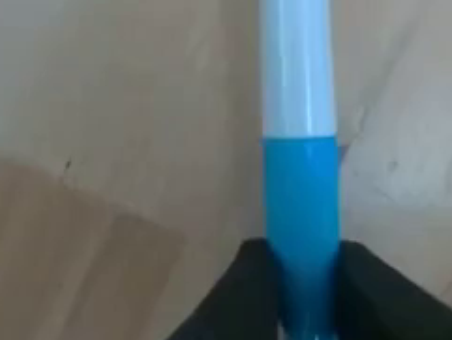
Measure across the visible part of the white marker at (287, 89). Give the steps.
Real size ≈ 1.2 cm
Opposite edges: (260, 91), (332, 88)
Apparent size = √((332 - 260)² + (91 - 88)²) = 72 px
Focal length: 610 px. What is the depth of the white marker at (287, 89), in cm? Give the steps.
Depth = focal length · real size / apparent size = 610 · 1.2 / 72 = 10.2 cm
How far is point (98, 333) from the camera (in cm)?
10.7
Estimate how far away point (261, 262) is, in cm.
9.6
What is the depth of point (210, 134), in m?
0.11
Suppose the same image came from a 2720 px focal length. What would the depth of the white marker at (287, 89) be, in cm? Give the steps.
Depth = focal length · real size / apparent size = 2720 · 1.2 / 72 = 45.3 cm
